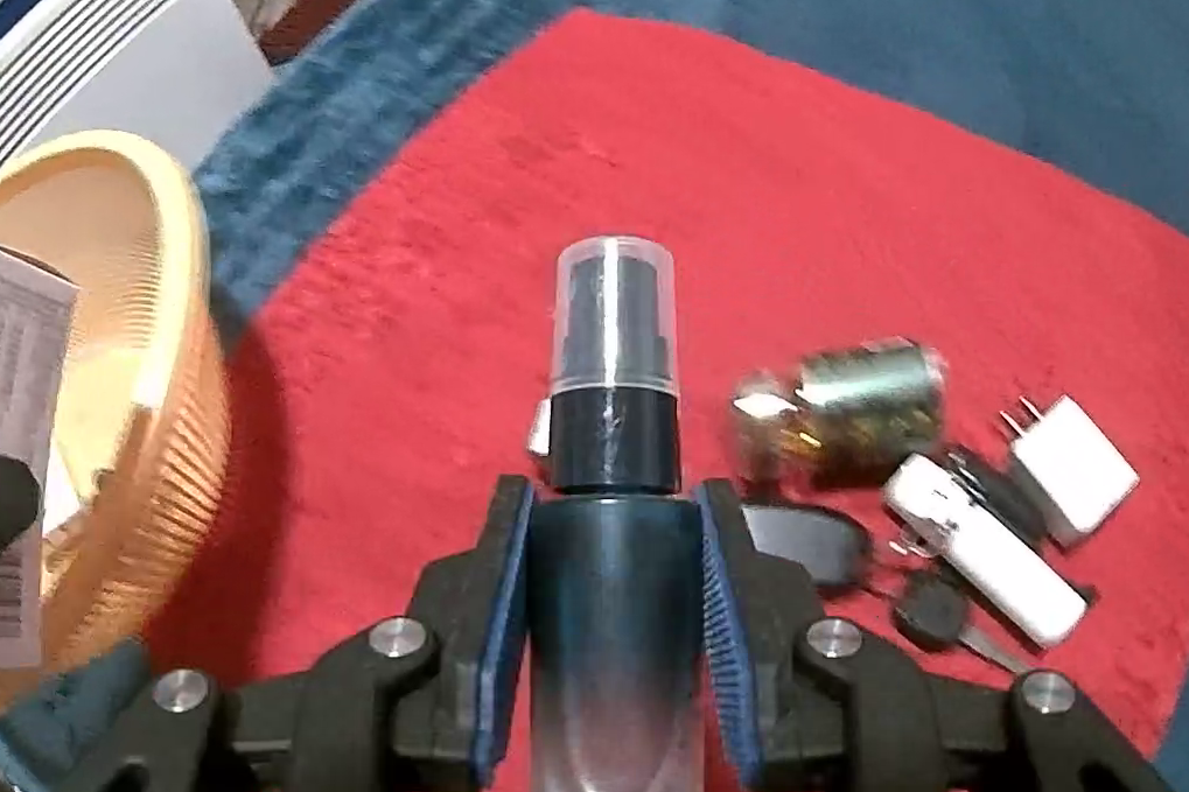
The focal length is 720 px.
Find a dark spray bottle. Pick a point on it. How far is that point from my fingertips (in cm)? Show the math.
Where the fingertips would meet: pixel (609, 532), depth ≈ 12.9 cm
Dark spray bottle: pixel (610, 582), depth ≈ 10.0 cm
Forward = object depth - fingertip depth = 10.0 - 12.9 = -2.9 cm
Right of the fingertips ≈ 0.0 cm
Down from the fingertips ≈ -0.1 cm
Distance = sqrt(forward^2 + right^2 + down^2) = sqrt((-2.9)^2 + 0.0^2 + (-0.1)^2) = 2.9 cm
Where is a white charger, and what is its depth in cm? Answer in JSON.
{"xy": [1071, 482], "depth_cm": 23.3}
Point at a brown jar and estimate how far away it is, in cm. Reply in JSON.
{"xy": [864, 425], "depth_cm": 24.3}
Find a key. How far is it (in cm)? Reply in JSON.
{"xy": [939, 621], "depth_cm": 22.8}
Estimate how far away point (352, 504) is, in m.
0.272
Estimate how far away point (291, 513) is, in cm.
27.0
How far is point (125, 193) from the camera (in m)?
0.281
